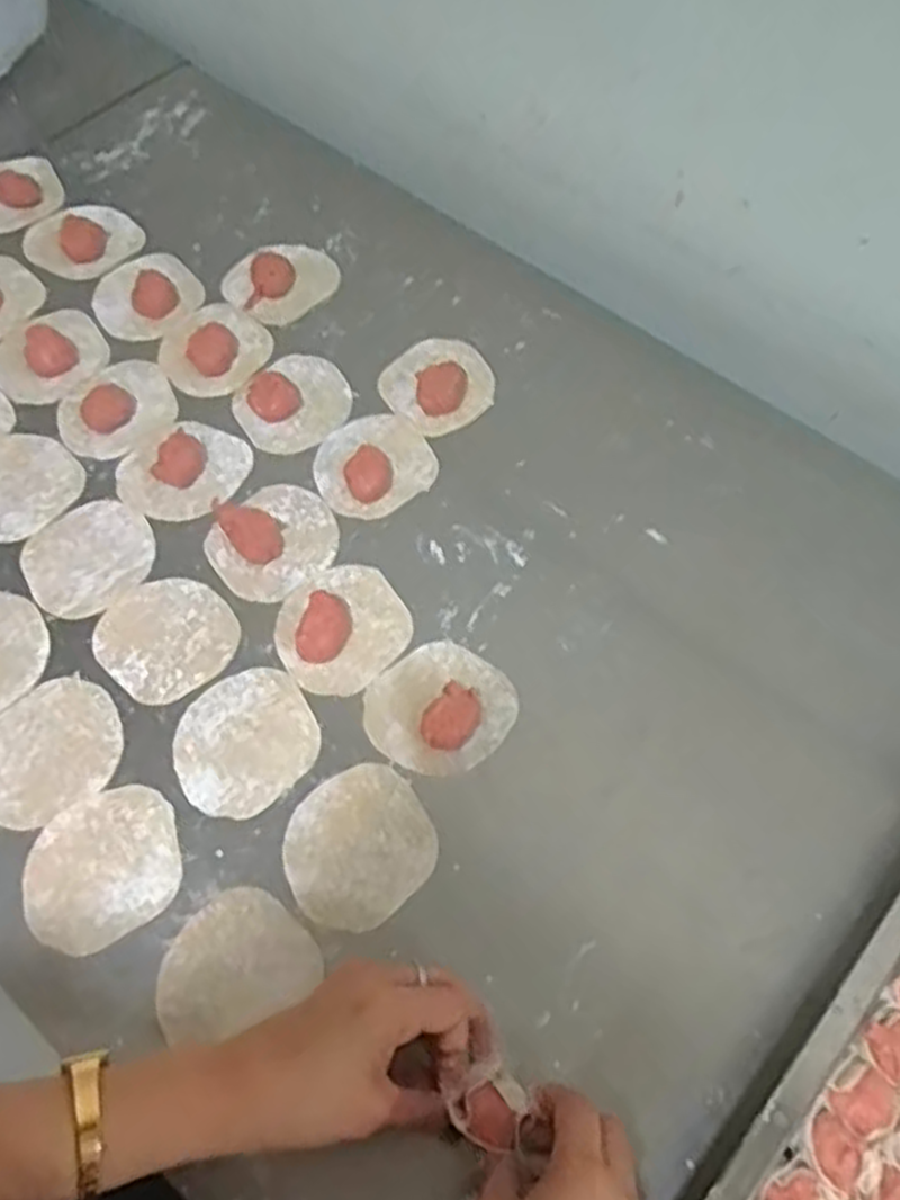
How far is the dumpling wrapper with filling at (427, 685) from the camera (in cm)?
53.3
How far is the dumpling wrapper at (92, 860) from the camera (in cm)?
49.5
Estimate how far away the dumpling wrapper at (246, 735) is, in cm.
53.2
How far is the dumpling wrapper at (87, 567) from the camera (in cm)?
59.3
